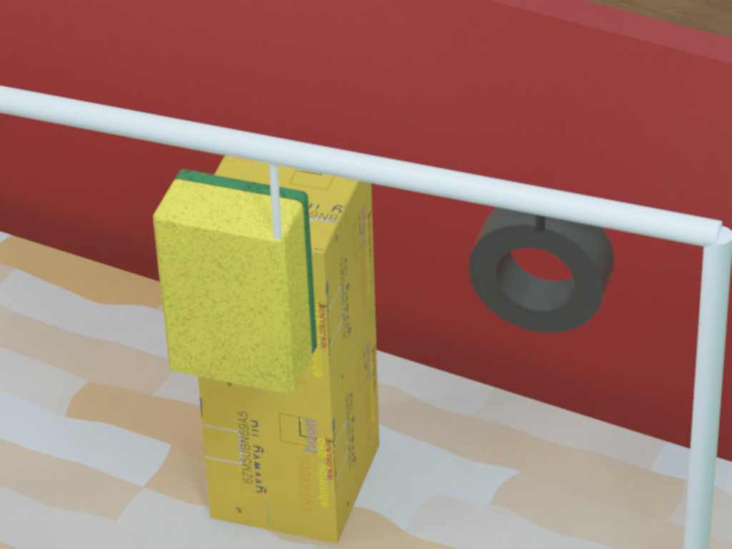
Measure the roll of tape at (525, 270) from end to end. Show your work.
Real span ≈ 5.6 cm
Edges: (469, 260), (607, 286)
Apparent span = √((607 − 469)² + (286 − 260)²) = 140 px
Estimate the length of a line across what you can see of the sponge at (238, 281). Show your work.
Real span ≈ 6.4 cm
Edges: (161, 286), (313, 277)
Apparent span = √((313 − 161)² + (286 − 277)²) = 152 px
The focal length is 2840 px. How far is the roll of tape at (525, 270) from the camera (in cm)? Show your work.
Depth = focal length × real span / apparent span = 2840 × 5.6 / 140 = 113.6 cm
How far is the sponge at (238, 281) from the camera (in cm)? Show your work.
Depth = focal length × real span / apparent span = 2840 × 6.4 / 152 = 119.6 cm
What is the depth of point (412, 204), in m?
1.572
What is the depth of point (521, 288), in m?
1.138
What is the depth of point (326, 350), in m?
1.326
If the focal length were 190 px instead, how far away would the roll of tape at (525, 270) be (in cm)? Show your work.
Depth = focal length × real span / apparent span = 190 × 5.6 / 140 = 7.6 cm
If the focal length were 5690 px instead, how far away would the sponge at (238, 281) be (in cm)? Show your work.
Depth = focal length × real span / apparent span = 5690 × 6.4 / 152 = 239.6 cm
